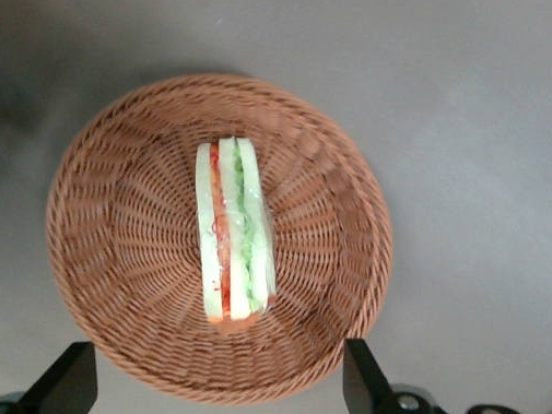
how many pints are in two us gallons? there are 16 us pints in two us gallons.
If you measured from the camera, would the basket located at [133, 264] or the sandwich located at [235, 229] be closer? The sandwich is in front.
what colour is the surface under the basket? it's grey.
Please report the distance between the lens and the point at [343, 34]. 35.3 cm.
Looking at this photo, what's the depth of the point at [398, 243]? 39.5 cm, roughly.
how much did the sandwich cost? i can't tell the price of the sandwich from a photo.
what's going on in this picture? a layered white-bread sandwich sits in a round woven basket on a plain grey surface, with dark gripper parts showing at the bottom corners.
How far does the point at [436, 265] lie from the point of view of this shot? 39.8 cm or so.
